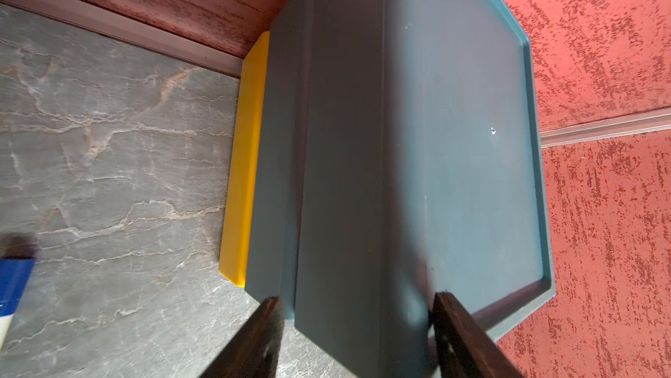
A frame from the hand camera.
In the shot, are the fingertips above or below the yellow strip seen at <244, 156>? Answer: below
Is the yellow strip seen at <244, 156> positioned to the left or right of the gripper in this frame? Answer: left
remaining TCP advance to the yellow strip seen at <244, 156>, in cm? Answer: 13.5
